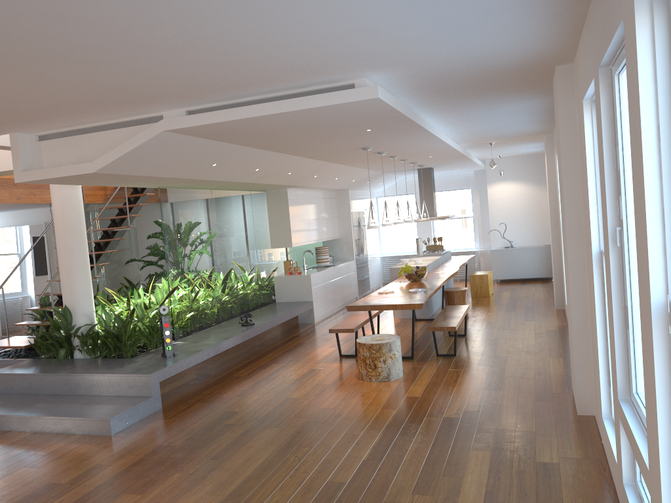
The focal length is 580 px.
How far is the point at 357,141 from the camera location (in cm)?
644

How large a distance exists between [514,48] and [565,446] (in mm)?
2713

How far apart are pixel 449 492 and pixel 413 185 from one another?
36.3ft

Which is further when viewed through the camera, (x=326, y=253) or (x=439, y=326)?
(x=326, y=253)

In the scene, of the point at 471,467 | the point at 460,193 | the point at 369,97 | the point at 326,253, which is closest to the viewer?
the point at 471,467

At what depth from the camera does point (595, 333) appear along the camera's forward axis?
13.2ft

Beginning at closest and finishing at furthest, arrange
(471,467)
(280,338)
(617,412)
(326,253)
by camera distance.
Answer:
1. (617,412)
2. (471,467)
3. (280,338)
4. (326,253)

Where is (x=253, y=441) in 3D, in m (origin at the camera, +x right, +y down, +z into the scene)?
(-0.64, 1.50, 4.59)

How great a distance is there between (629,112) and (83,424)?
488 cm

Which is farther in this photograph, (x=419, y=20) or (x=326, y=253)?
(x=326, y=253)

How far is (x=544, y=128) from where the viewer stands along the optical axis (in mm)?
8185

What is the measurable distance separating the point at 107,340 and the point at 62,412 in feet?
3.91

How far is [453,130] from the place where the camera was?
296 inches

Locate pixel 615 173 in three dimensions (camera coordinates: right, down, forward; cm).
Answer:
(140, -39, 290)

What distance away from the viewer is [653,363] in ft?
6.39

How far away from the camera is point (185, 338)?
726cm

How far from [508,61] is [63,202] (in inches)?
196

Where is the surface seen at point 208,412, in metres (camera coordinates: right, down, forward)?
(-1.19, 1.50, 5.43)

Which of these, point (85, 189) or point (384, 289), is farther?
point (85, 189)

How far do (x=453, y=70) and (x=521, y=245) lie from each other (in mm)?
9257

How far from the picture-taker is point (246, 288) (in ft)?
29.2

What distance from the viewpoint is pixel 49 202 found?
8345 mm

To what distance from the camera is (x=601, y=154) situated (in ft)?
9.79
